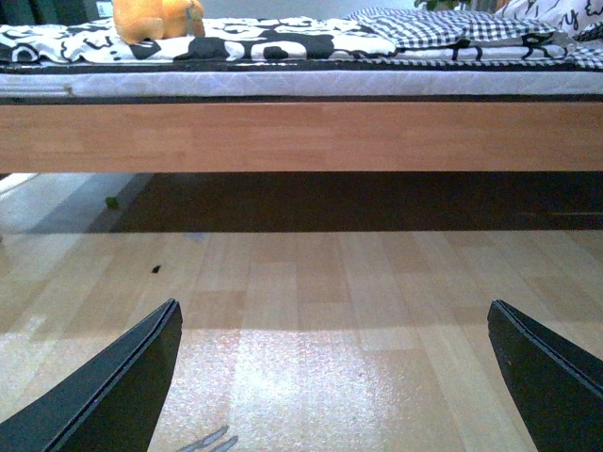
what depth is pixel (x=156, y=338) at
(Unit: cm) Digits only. 8.5
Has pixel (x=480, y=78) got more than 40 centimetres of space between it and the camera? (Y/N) Y
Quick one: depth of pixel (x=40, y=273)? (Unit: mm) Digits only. 995
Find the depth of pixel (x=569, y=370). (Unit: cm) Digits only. 7.4
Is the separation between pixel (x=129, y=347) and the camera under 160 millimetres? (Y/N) Y
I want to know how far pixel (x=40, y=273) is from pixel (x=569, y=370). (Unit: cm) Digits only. 119.2
